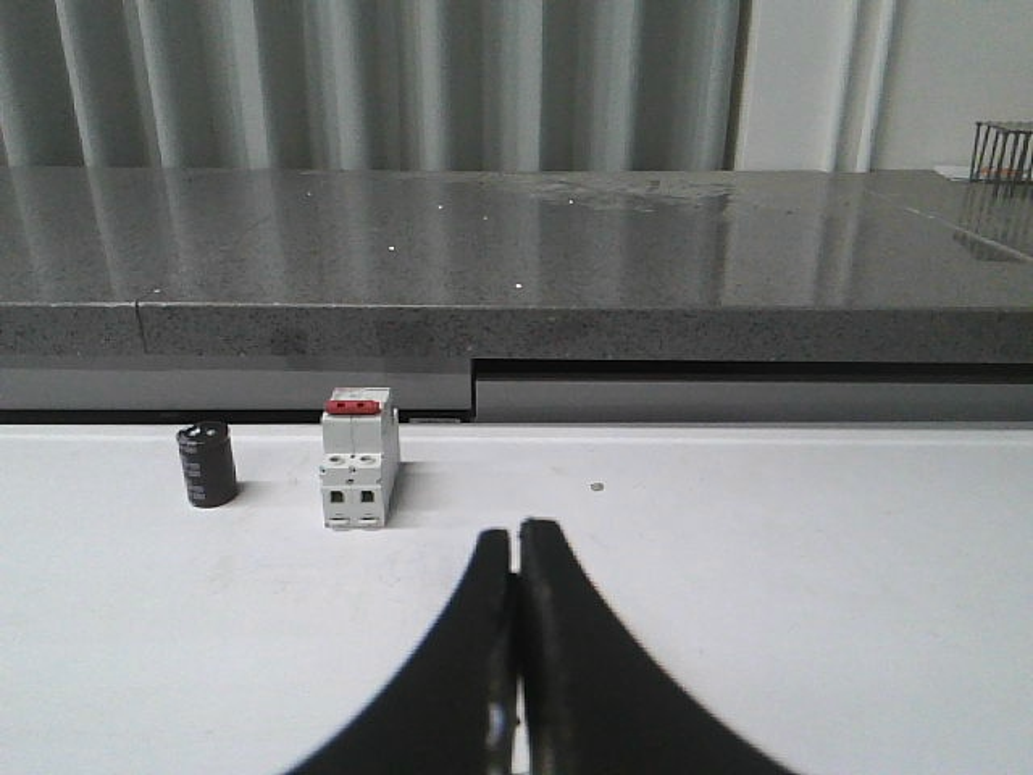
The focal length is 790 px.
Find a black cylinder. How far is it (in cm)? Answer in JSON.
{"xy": [207, 462], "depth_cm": 48.0}
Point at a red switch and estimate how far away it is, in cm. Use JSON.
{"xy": [354, 407], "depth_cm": 46.2}
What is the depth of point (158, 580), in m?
0.435
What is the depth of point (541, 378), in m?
0.586
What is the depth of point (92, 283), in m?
0.604
